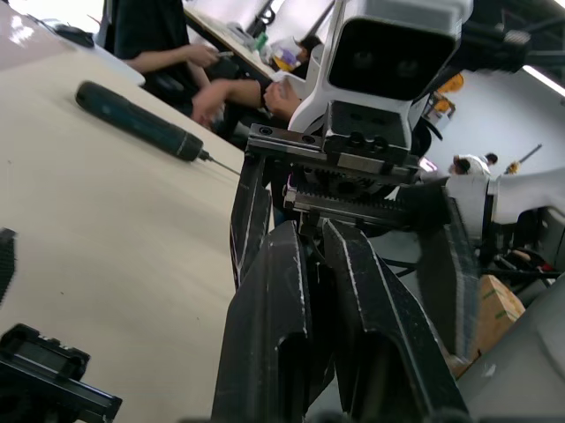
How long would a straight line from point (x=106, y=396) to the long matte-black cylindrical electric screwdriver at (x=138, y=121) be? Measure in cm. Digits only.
40.3
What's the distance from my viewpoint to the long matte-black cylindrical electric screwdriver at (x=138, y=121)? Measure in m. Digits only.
0.480
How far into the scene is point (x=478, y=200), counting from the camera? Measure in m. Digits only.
0.286
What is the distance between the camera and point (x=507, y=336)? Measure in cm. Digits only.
25.6
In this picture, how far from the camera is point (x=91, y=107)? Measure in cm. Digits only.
45.4
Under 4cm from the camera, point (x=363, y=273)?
No.
